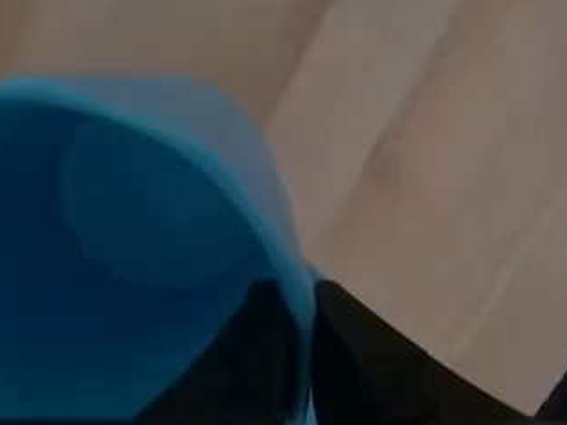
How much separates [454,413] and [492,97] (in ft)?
0.709

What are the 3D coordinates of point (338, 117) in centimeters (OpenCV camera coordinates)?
(2.3, -4.0, 24.4)

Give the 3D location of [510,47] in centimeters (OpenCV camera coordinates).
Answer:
(9.5, -6.9, 24.8)

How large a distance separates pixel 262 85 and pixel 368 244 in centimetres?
8.6

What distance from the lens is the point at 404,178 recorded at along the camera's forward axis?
258mm

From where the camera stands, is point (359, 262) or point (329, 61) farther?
point (359, 262)

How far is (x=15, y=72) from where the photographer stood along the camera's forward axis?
0.715 feet

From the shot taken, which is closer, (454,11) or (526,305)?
(454,11)

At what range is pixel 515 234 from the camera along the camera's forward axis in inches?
10.84

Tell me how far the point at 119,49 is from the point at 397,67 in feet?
0.368

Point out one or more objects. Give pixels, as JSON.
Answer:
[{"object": "blue ceramic mug", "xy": [33, 244]}]

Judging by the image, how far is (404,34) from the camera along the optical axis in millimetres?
239

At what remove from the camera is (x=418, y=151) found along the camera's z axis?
25.5 centimetres

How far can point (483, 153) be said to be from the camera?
26.0cm

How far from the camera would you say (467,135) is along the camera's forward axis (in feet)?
0.842

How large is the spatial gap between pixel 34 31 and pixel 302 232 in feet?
0.443

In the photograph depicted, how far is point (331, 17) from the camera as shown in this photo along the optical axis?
0.760ft
